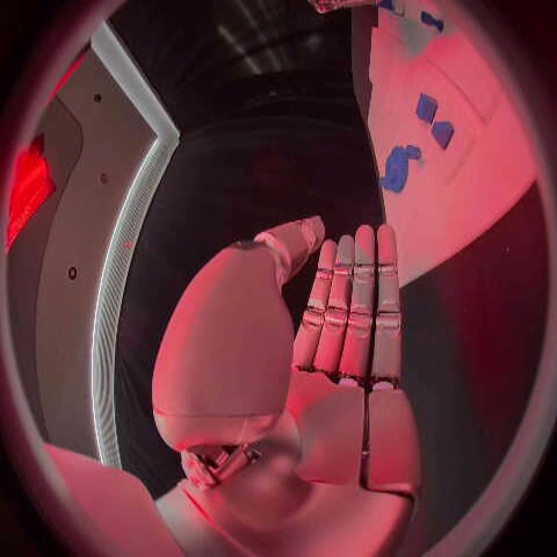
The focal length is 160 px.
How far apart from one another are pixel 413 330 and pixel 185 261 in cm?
107.0

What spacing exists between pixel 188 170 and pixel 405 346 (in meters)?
1.569

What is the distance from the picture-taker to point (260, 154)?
896mm

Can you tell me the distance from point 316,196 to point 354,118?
63.6cm

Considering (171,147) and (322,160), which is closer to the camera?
(322,160)

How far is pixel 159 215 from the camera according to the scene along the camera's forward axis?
1.086 meters

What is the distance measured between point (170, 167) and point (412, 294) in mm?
1919

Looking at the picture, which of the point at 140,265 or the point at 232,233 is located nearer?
the point at 232,233

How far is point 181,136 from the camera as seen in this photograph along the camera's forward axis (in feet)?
4.360

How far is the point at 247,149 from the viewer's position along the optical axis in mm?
941

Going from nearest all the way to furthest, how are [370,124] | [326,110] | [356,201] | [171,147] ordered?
[370,124]
[356,201]
[326,110]
[171,147]

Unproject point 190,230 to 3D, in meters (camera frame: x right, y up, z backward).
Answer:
(-0.587, 0.254, -0.921)

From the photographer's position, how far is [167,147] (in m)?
1.248

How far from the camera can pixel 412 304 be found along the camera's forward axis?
0.541ft

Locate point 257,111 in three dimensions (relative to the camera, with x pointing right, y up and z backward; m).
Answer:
(-0.191, 1.115, -1.024)

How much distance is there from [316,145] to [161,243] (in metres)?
1.220

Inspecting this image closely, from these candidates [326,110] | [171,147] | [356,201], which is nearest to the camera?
[356,201]

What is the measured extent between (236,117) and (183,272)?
45.25 inches

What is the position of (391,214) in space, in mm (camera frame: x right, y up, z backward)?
(212, 98, -244)

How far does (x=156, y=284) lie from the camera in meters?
0.928

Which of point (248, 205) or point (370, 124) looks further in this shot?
point (248, 205)

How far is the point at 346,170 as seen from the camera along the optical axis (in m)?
0.732

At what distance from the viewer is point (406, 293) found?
184mm
